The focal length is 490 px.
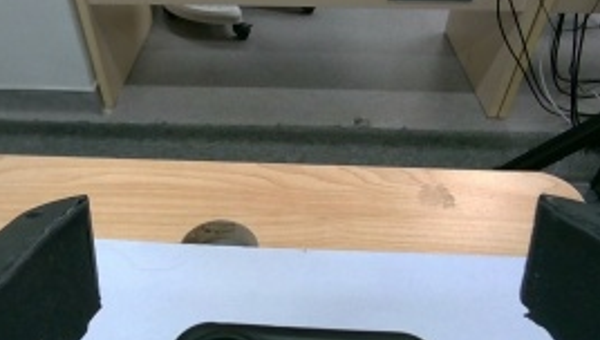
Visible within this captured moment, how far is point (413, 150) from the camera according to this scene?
54.46 inches

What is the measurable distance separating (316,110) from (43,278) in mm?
1452

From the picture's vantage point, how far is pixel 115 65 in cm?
148.1

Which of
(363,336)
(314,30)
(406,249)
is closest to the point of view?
(363,336)

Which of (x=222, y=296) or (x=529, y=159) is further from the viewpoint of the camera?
(x=529, y=159)

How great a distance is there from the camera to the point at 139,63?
168.1 cm

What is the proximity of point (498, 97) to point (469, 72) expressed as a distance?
227 millimetres

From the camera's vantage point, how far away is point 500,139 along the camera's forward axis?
4.708 ft

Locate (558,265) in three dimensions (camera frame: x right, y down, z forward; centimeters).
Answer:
(4.5, 1.7, 8.7)

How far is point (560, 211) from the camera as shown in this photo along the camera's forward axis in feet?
0.285

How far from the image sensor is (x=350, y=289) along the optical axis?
0.849ft

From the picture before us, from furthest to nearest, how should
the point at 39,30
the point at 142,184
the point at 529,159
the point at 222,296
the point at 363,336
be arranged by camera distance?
the point at 39,30, the point at 529,159, the point at 142,184, the point at 222,296, the point at 363,336

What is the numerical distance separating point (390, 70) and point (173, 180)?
4.786ft

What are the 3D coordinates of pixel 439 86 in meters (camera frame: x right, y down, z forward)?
(0.457, -0.275, 1.642)

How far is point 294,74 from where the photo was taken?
165.8 cm

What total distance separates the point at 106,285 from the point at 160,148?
3.718ft

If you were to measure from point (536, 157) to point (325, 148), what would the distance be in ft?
1.705

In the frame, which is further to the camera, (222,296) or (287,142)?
(287,142)

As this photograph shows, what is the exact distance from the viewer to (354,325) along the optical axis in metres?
0.243

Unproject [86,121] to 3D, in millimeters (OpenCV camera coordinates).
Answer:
(-641, -144, 1419)

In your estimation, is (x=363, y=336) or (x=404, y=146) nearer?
(x=363, y=336)

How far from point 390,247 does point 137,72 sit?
151.8cm

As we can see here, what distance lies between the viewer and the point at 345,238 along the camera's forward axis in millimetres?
308
